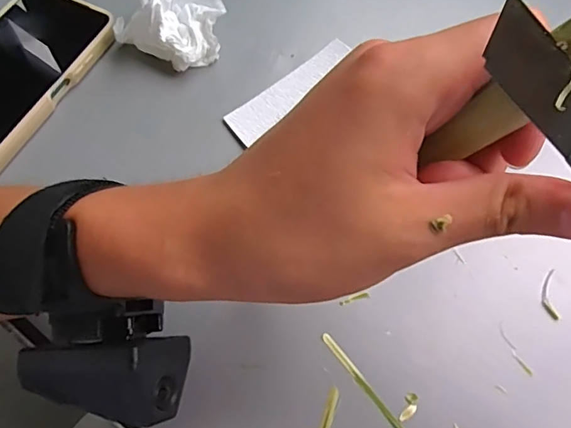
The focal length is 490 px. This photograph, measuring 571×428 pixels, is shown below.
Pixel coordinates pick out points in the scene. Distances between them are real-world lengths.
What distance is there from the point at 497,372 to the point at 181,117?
247 millimetres

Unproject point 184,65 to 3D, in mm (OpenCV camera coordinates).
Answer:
(-69, -102, 325)

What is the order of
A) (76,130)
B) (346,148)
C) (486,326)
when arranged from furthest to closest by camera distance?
1. (76,130)
2. (486,326)
3. (346,148)

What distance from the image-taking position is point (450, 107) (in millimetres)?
147

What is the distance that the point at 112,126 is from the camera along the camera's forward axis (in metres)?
0.325

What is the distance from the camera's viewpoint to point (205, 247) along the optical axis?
163 millimetres

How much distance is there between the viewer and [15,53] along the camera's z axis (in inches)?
12.99

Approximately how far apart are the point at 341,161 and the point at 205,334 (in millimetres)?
155

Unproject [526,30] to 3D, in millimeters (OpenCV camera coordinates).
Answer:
(63, -48, 125)

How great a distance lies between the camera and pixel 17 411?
99.0cm

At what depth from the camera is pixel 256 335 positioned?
270 millimetres

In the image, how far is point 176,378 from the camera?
0.204 metres

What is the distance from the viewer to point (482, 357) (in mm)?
273

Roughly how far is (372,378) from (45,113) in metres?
0.251

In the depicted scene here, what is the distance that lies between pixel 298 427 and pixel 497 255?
0.144 metres

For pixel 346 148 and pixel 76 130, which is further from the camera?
pixel 76 130

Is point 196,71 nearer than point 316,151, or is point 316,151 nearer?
point 316,151

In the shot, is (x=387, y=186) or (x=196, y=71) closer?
(x=387, y=186)

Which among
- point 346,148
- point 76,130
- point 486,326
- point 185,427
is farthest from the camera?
point 76,130

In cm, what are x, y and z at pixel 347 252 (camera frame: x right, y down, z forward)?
(1.8, 1.0, 15.1)

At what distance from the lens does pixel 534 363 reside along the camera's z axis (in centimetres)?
27.4

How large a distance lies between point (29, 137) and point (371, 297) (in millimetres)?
231
